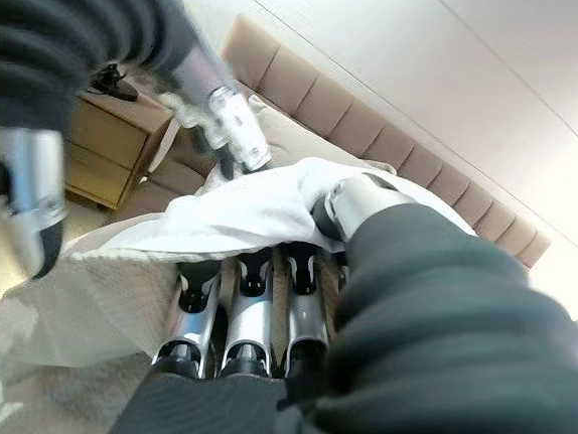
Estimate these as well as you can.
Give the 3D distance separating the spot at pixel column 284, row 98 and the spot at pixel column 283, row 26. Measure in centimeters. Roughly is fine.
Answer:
29 cm
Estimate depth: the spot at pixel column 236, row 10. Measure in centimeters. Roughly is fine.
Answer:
120 cm
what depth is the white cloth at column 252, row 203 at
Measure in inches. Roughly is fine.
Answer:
4 in
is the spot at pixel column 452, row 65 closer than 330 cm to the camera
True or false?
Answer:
true
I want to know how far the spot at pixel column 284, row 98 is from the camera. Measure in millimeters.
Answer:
1247 mm
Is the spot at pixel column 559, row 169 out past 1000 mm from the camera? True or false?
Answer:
true
